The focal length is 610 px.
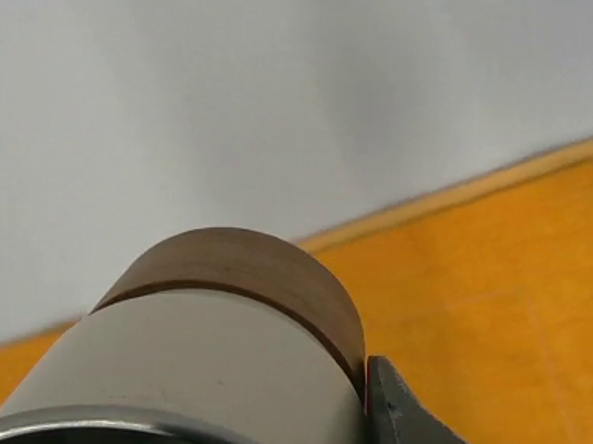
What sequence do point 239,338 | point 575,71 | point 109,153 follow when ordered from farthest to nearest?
point 109,153 → point 575,71 → point 239,338

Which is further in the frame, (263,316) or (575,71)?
(575,71)

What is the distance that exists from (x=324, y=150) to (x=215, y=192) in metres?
0.063

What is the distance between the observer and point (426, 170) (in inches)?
10.65

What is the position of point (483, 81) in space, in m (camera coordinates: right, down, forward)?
(0.078, -0.059, 0.253)

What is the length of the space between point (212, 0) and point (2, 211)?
18.7 centimetres

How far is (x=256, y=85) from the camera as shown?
0.296 metres

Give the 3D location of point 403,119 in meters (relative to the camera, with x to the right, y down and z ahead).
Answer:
(0.048, -0.045, 0.270)

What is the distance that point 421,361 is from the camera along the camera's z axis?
0.289 metres

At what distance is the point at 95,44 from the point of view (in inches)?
12.88

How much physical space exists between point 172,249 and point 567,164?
180 mm

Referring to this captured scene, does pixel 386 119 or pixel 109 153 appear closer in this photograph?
pixel 386 119

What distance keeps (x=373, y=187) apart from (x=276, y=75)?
0.069 m

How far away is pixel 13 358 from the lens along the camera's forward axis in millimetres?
404

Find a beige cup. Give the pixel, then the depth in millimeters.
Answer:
(223, 356), 97 millimeters

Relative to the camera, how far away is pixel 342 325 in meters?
0.131

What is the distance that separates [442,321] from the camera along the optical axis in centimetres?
28.1

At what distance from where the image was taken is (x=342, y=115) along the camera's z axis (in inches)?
11.06
